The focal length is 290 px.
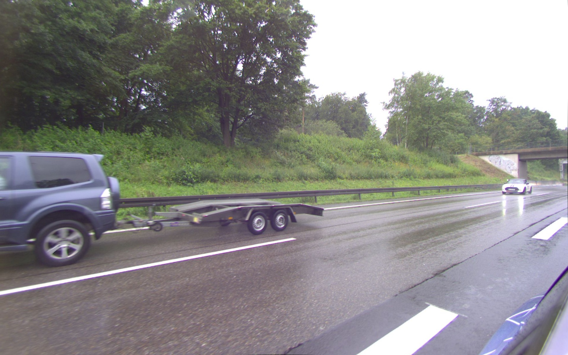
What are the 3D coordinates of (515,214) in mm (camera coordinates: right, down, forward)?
(9269, 1513, 11554)

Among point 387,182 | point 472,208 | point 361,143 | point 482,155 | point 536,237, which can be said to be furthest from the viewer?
point 482,155

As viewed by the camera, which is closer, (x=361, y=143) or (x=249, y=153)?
(x=249, y=153)

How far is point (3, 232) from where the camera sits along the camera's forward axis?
439 cm

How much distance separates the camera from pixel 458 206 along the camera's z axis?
1396cm

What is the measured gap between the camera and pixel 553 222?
9.41m

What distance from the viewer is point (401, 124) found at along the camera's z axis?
38.5m

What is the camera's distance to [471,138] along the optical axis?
79772mm

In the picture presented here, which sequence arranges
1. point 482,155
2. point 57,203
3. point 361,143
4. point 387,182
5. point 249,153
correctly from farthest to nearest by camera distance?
point 482,155, point 361,143, point 387,182, point 249,153, point 57,203

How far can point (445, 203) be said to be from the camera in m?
15.6

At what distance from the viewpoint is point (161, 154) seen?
16503 mm

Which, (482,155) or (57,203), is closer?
(57,203)

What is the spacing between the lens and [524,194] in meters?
25.1

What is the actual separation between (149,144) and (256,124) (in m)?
8.42

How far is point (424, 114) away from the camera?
4202 cm

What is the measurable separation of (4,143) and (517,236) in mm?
19236

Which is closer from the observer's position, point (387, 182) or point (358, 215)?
point (358, 215)

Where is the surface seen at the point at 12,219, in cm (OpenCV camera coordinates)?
(-411, 67, 451)

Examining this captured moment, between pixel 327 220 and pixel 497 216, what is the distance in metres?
6.64

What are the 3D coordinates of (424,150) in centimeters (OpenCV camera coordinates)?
(2068, -325, 4215)

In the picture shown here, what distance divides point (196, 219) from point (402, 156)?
30033 mm

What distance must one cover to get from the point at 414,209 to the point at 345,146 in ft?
53.3

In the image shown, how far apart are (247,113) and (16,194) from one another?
80.2ft
